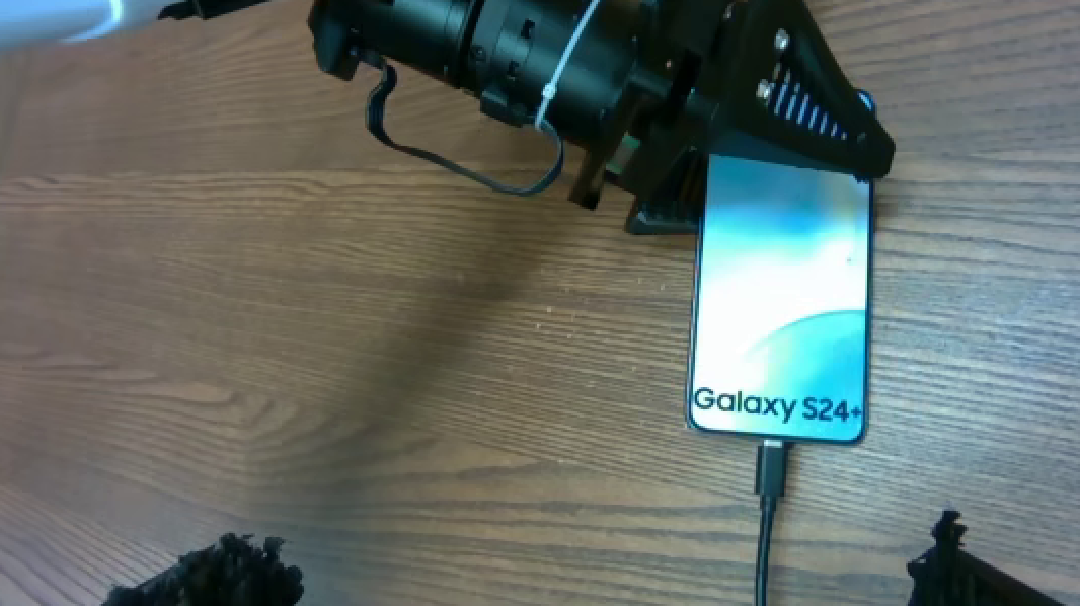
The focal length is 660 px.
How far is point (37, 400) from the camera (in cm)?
57.3
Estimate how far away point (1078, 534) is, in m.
0.24
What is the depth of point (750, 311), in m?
0.29
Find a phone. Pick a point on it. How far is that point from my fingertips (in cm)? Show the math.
Where the fingertips would meet: pixel (598, 577), depth ≈ 9.5 cm
Phone: pixel (783, 258), depth ≈ 29.2 cm
Forward = object depth - fingertip depth = 29.2 - 9.5 = 19.7 cm
Right of the fingertips ≈ 8.2 cm
Down from the fingertips ≈ -6.9 cm
Straight-line distance = sqrt(forward^2 + right^2 + down^2) = sqrt(19.7^2 + 8.2^2 + (-6.9)^2) = 22.4 cm
